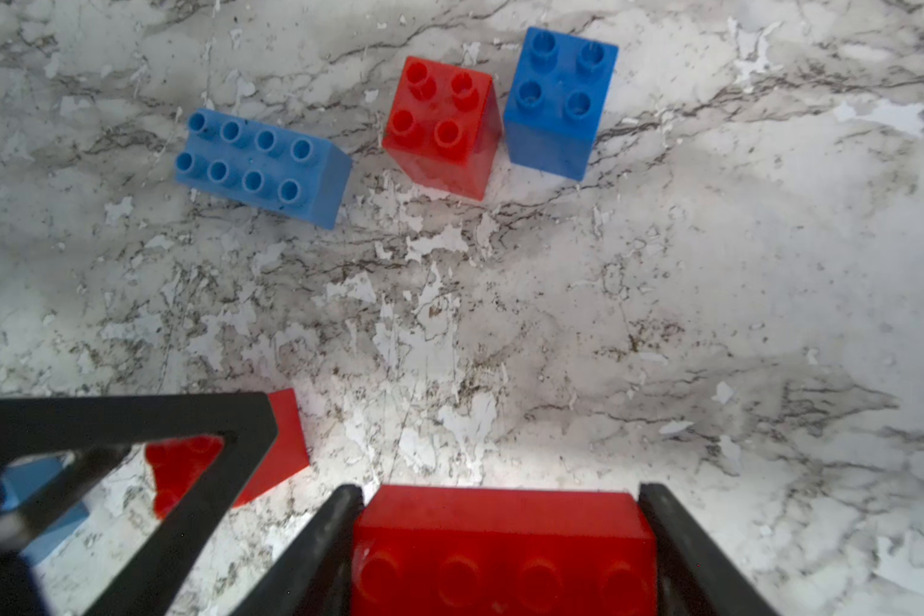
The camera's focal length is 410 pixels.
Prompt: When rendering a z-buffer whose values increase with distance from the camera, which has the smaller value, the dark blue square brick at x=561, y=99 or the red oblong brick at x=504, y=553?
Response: the red oblong brick

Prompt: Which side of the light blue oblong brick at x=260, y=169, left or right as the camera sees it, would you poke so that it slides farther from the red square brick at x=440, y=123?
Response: right

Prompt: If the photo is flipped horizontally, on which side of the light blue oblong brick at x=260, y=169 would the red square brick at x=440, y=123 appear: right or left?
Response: left

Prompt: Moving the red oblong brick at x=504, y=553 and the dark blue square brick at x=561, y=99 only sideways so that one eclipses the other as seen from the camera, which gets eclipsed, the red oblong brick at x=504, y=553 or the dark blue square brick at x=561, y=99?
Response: the dark blue square brick

